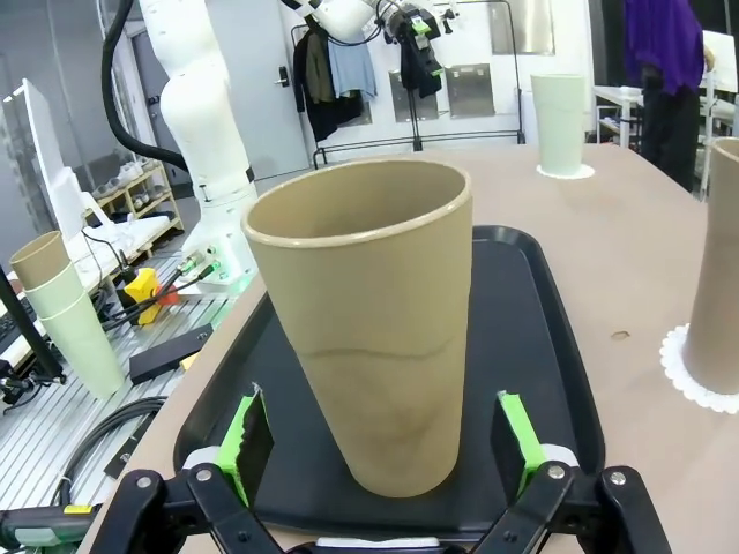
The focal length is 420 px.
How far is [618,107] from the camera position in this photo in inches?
103.60

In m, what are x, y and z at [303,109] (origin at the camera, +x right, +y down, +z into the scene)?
(-0.656, -1.618, 3.539)

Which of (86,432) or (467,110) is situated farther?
(467,110)

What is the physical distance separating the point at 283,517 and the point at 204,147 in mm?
586

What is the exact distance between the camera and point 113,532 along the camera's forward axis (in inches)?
2.55

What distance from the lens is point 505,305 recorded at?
0.338 meters

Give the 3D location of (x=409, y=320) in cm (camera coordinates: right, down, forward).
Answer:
(1.1, 1.1, 13.6)

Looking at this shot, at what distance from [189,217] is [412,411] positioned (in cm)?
379.1

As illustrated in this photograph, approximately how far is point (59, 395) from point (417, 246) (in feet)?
2.328

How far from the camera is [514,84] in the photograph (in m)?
3.349

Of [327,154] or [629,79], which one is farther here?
[327,154]

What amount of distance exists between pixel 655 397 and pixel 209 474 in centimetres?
26.6

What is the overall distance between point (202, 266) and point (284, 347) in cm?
46.3

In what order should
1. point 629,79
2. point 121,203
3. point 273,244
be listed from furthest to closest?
point 121,203, point 629,79, point 273,244

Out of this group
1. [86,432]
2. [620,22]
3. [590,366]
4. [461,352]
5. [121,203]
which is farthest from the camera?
[620,22]

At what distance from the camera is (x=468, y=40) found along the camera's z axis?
3.202 meters

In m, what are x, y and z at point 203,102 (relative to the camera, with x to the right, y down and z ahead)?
(-0.263, -0.284, 0.563)

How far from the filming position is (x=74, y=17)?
7.048 feet

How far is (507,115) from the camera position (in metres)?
3.510

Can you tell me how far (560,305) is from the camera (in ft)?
1.003

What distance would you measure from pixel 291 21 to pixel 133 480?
4140mm

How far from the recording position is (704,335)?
215mm
